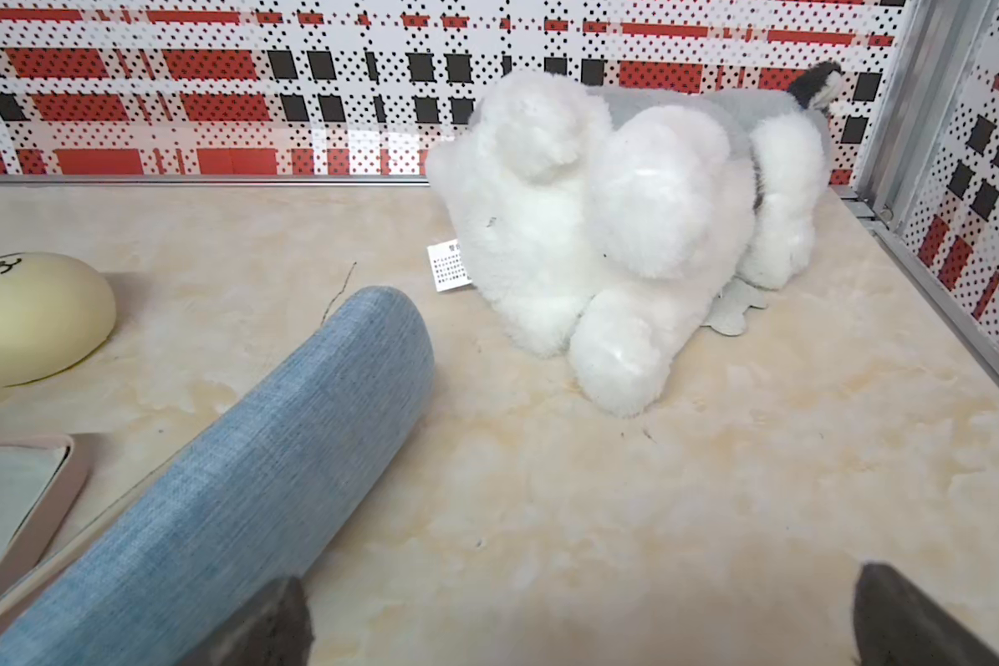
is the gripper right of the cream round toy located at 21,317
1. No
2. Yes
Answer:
2
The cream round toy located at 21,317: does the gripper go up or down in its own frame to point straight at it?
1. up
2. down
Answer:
2
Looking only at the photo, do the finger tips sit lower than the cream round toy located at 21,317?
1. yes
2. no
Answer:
1
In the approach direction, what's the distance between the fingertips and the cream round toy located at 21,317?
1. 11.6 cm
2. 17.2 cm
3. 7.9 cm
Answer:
2
